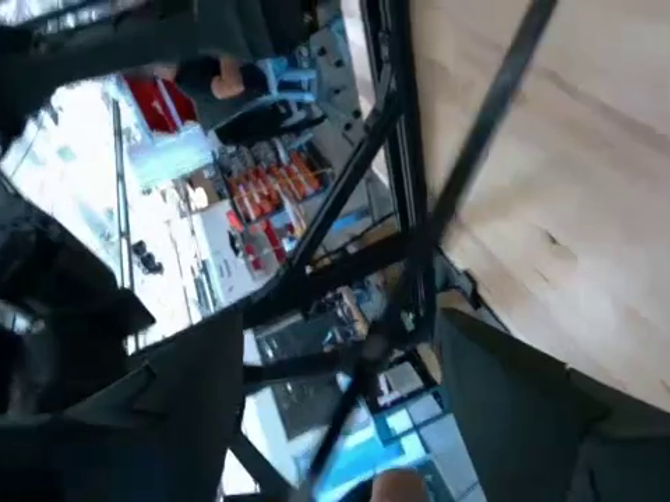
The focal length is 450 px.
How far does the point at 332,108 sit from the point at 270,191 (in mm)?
1229

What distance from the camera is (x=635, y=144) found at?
25.2 centimetres

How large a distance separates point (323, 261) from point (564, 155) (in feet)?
1.20

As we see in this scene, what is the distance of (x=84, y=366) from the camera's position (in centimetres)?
22.3

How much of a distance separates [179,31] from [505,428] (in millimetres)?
403

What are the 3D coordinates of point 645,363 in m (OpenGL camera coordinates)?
(0.217, -0.079, -0.327)

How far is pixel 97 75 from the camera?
39.5 cm

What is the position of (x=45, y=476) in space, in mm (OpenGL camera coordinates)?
(-23, -18, -34)

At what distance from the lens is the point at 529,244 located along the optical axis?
0.41 metres

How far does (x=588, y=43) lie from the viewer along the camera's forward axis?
0.825 feet

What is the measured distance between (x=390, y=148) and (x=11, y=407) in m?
0.47

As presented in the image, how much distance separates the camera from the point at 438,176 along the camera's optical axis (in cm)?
51.9

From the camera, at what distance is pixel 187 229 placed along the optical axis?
14.898 ft

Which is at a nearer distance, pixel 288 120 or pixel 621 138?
pixel 621 138

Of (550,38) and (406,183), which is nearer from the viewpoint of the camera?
(550,38)

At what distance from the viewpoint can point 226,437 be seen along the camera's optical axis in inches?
3.02

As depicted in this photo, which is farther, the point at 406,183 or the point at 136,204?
the point at 136,204

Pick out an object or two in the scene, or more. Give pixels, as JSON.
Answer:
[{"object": "thin straight black strip", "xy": [478, 126]}]
